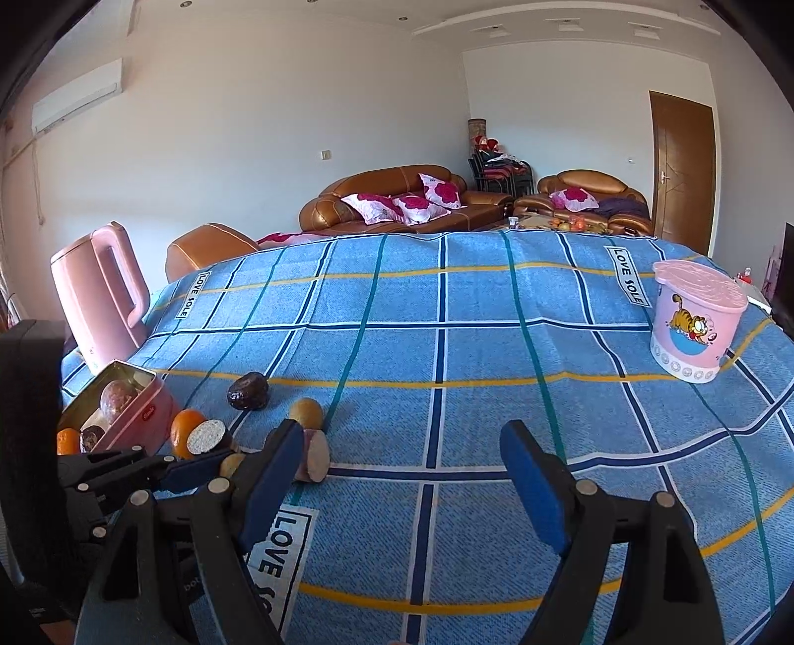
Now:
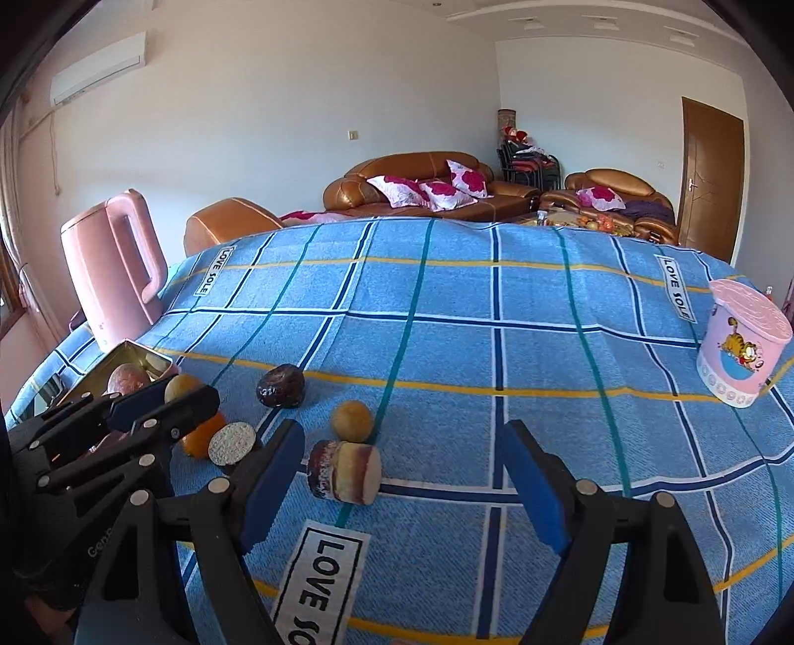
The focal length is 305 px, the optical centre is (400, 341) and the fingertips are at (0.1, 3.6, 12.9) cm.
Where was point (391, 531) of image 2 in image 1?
[336, 506]
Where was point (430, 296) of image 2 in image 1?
[381, 305]
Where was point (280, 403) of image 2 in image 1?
[247, 405]
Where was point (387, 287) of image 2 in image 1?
[343, 300]
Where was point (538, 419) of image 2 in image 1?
[473, 406]
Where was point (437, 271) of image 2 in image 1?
[389, 282]
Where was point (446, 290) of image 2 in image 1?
[396, 298]
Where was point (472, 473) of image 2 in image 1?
[408, 455]
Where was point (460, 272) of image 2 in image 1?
[410, 281]
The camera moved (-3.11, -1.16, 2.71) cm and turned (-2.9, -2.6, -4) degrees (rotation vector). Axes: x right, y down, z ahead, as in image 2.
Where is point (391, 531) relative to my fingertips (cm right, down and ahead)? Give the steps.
In image 1: (336, 506)
Lens distortion: too large to triangulate
Depth ≈ 13.2 cm
Right of the camera ≈ -0.5 cm
Down from the camera ≈ 9.5 cm
From the fingertips = (right, down, depth) - fingertips = (-0.5, 9.5, 13.2) - (0.1, 3.6, 12.9) = (-0.6, 5.9, 0.3) cm
Between the fingers? no
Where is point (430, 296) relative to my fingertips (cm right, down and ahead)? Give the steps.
In image 1: (381, 305)
Lens distortion: small
Corrected for the turn = (381, 305) rotated by (2.9, 2.6, 4) degrees = (398, 289)
Disparity in x = 398 - 430 = -32 px
Pixels from centre = 398 - 400 = -2 px
Depth = (focal length × move right - pixels from centre × move ahead) / disparity = (305 × (-3.11) - (-2) × 2.71) / (-32) = (-948.55 - (-5.42)) / (-32) = -943.13 / (-32) = 29.5 cm
Right of the camera = (x - centre x) × depth / focal length = (430 - 400) × 29.5 / 305 = 2.9 cm
Down from the camera = (y - centre y) × depth / focal length = (296 - 341) × 29.5 / 305 = -4.4 cm
From the fingertips = (right, down, depth) - fingertips = (2.9, -4.4, 29.5) - (0.1, 3.6, 12.9) = (2.8, -8.0, 16.6) cm
Between the fingers? no
